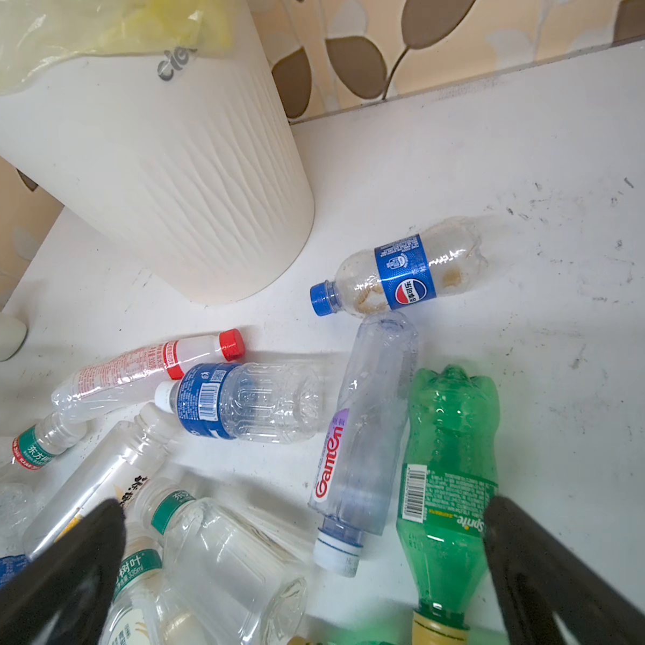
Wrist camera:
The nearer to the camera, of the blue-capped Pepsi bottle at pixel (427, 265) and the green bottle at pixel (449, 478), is the green bottle.
